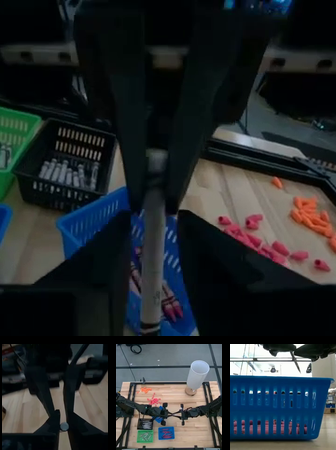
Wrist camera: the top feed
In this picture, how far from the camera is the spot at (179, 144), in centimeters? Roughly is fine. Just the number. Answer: 11
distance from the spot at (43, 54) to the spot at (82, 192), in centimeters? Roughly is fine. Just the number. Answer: 23
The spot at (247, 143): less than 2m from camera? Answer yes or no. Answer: yes
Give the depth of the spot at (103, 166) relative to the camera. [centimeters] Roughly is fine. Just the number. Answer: 46
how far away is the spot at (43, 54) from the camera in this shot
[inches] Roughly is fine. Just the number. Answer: 5
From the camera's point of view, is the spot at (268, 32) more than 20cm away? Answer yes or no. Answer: no
